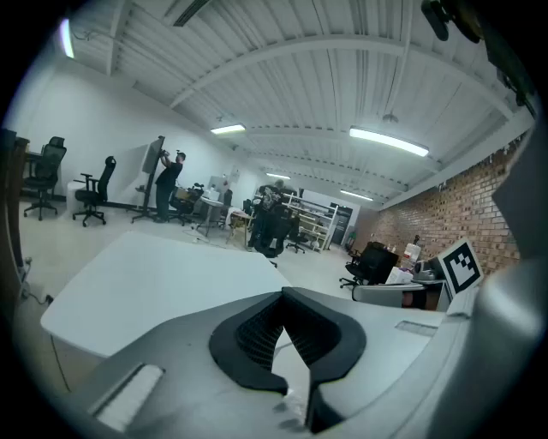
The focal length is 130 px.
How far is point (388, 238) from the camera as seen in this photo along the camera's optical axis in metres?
2.714

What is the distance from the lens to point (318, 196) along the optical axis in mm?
4735

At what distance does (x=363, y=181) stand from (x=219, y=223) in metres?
4.582

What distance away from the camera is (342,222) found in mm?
4805

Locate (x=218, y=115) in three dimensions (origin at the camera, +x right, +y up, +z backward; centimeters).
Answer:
(-139.4, 256.4, -247.3)

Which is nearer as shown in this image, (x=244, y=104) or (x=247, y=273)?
(x=247, y=273)

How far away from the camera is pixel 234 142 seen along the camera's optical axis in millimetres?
3915

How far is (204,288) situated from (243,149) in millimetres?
4939

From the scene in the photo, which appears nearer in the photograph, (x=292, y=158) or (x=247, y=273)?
(x=247, y=273)

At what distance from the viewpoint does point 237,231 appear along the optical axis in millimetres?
3884

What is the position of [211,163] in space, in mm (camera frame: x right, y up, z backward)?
(-1987, 1776, -3568)

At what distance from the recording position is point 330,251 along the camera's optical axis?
533.2 centimetres

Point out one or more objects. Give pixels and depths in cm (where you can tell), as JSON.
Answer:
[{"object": "person", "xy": [168, 182], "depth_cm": 224.2}, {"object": "brick wall", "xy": [427, 228]}, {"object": "ribbed white ceiling", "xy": [283, 77]}]

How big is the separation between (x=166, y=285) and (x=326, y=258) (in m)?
4.418

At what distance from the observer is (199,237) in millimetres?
2399

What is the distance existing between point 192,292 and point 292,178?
16.776 ft

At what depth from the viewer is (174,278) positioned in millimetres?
355

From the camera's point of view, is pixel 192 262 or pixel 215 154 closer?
pixel 192 262
